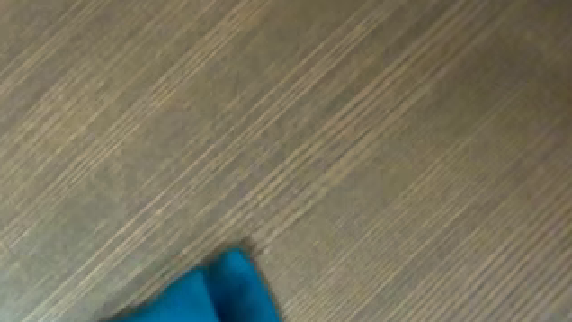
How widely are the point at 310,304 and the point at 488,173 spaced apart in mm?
99

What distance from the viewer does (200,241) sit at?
284 mm

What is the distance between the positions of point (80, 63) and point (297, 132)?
0.12 m

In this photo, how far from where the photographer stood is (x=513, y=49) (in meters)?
0.29

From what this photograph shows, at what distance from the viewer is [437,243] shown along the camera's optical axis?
277 millimetres

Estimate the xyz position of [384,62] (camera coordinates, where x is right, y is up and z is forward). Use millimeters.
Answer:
(45, 48, 296)

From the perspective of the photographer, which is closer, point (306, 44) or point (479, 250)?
point (479, 250)

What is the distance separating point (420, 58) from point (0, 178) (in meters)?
0.23

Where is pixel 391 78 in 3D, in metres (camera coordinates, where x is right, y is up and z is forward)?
(0.048, 0.039, 0.294)

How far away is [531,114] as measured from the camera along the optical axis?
11.28 inches

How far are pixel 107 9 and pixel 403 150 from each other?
0.569 ft

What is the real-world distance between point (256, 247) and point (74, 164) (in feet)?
0.35

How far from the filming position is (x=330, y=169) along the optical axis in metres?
0.29

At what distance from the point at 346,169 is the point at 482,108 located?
6.7cm

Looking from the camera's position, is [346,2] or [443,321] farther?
[346,2]

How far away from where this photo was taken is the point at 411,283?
27.5cm

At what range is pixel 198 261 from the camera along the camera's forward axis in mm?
283

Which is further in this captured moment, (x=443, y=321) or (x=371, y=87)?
(x=371, y=87)

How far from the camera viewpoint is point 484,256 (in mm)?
275

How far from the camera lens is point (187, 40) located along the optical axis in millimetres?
306

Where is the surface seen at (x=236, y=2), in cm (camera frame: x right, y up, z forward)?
(-2.7, 8.3, 30.8)
